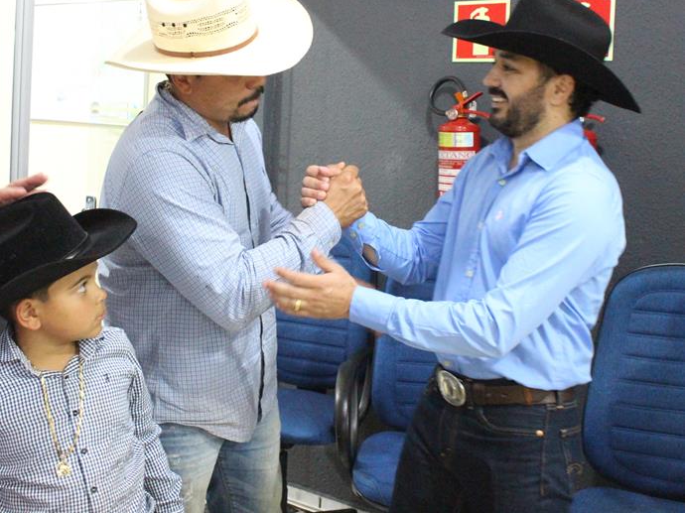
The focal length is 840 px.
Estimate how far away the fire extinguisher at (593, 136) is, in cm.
272.1
